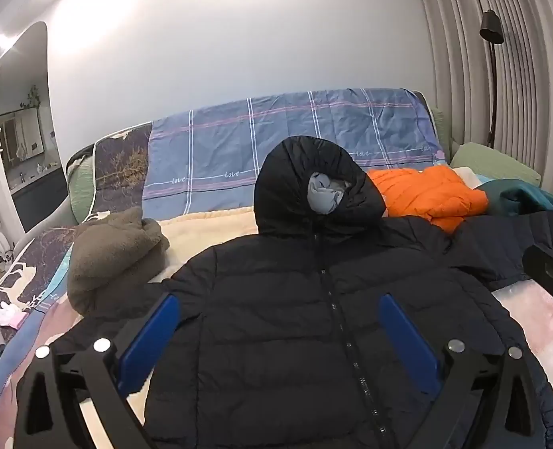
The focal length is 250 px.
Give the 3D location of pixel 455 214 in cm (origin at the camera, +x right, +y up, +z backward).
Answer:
(36.3, 2.1, -40.2)

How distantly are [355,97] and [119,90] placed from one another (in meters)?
1.374

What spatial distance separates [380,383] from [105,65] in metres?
1.856

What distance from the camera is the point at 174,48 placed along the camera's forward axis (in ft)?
3.439

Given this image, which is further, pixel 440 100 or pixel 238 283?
pixel 440 100

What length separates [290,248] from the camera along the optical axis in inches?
16.35

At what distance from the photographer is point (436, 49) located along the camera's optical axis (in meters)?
1.035

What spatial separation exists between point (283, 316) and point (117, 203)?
45.12 inches

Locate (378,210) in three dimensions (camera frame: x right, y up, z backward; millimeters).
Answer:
(175, 25, -398)

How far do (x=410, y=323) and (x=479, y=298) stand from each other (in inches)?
11.23

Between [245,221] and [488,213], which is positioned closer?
[488,213]

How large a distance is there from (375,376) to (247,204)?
825 mm

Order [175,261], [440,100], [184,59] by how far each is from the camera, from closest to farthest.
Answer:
1. [175,261]
2. [184,59]
3. [440,100]

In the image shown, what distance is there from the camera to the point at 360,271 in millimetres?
361

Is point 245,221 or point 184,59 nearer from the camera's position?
point 245,221

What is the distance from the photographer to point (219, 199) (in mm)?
993

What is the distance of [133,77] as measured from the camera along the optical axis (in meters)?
1.087

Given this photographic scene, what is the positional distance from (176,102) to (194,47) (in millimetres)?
344

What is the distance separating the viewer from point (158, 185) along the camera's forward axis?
3.351 feet

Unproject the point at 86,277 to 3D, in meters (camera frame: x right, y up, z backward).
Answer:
(-0.370, -0.103, -0.365)

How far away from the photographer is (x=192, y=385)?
210 millimetres

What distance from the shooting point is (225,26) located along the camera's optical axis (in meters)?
1.020

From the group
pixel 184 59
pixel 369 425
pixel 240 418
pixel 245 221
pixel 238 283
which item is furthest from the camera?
pixel 184 59
